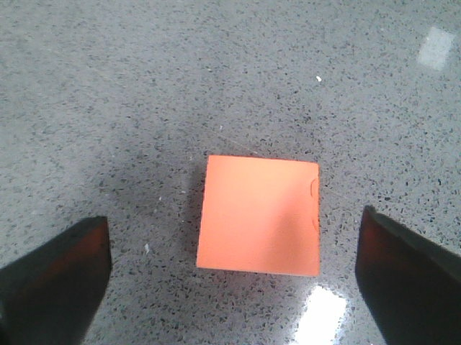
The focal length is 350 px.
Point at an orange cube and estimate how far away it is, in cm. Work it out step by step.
Position in the image: (260, 226)
Endpoints: (202, 211), (317, 219)
Apparent span = sqrt((317 - 202)^2 + (219 - 211)^2) = 115 px
True span ≈ 6.0 cm
Distance from the camera = focal length * true span / apparent span = 350 * 6.0 / 115 = 18.3 cm
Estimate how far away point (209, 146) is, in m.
0.26
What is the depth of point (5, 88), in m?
0.27
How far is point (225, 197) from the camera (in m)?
0.19
